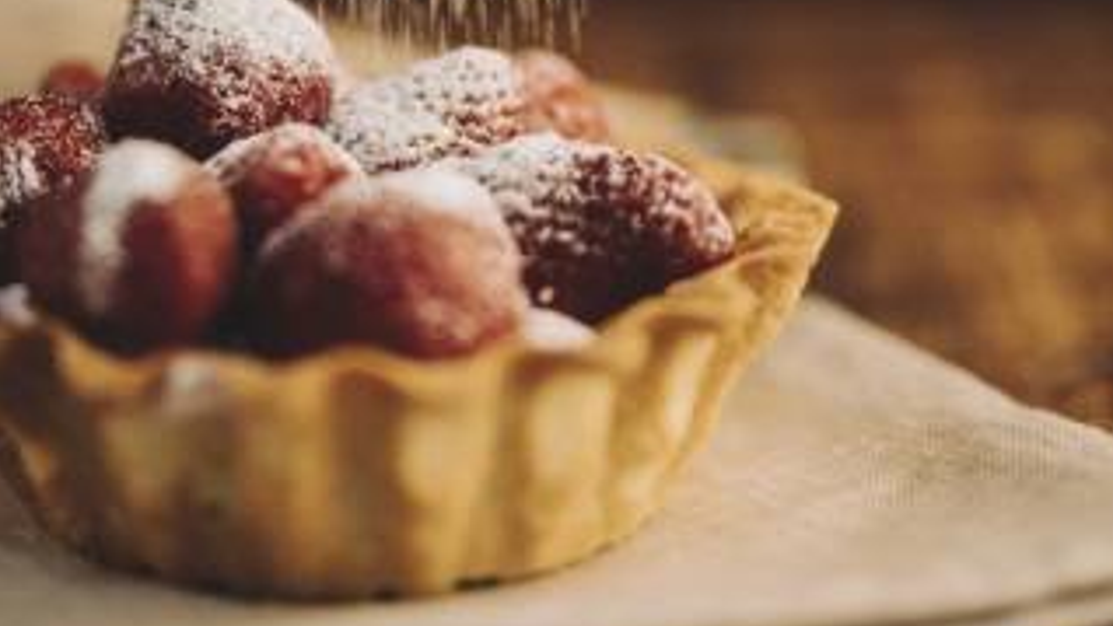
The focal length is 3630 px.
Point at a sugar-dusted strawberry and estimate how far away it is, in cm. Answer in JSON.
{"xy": [600, 222], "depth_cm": 39.3}
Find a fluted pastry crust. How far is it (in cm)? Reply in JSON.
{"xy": [365, 428], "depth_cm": 36.4}
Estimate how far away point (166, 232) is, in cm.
37.1
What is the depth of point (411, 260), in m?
0.37
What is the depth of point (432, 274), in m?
0.37
